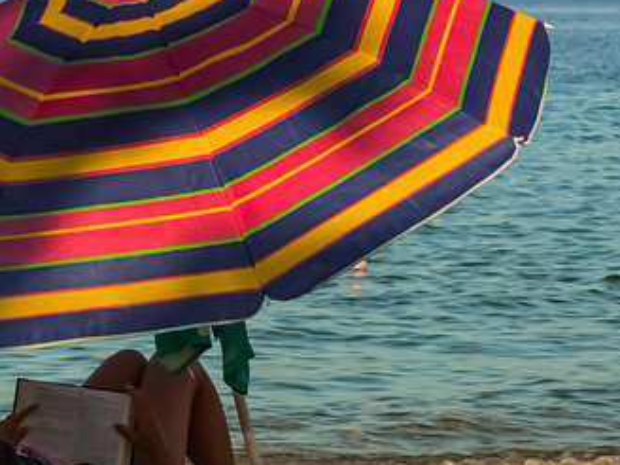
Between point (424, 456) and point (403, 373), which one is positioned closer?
point (424, 456)

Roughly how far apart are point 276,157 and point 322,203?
0.76 feet

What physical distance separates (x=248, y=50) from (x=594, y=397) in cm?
1269

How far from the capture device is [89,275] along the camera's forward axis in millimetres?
9207

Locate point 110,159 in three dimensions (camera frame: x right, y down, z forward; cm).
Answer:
(-55, -20, 944)

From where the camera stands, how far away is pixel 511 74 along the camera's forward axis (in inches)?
390

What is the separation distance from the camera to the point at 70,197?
9.44 m

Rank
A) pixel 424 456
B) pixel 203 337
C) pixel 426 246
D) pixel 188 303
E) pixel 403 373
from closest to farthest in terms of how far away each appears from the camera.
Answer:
pixel 188 303 < pixel 203 337 < pixel 424 456 < pixel 403 373 < pixel 426 246

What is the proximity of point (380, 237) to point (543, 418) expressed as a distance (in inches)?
481

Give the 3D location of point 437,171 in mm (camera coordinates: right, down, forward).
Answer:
(350, -169, 9381)

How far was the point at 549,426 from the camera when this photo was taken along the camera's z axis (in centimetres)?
2084

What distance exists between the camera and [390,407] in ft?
70.6

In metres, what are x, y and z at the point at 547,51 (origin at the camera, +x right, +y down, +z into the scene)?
(0.70, -0.54, 10.14)

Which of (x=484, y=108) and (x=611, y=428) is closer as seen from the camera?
(x=484, y=108)

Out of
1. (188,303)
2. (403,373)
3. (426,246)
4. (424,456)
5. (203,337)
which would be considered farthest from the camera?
(426,246)

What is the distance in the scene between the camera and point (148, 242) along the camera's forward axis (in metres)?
9.18

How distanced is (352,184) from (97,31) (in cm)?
102

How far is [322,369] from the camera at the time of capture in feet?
78.1

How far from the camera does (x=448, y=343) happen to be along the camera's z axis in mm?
26058

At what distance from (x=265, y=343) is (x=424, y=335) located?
164 cm

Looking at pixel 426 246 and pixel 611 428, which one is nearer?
pixel 611 428

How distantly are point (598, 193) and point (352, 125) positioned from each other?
38936mm

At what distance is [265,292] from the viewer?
8947 millimetres
